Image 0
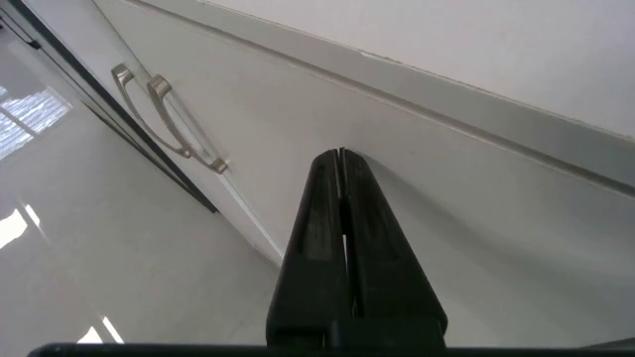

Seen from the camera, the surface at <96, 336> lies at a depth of 95.9 centimetres.
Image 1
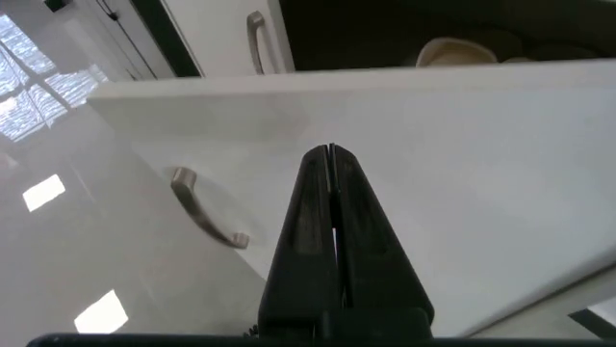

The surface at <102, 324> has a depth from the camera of 99.0 centimetres.
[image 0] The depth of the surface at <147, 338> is 91.5 centimetres.
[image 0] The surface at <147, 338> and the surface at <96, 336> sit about 18.1 centimetres from each other.
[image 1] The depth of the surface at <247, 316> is 89.9 centimetres.
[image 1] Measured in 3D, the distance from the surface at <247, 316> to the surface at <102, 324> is 49.4 centimetres.
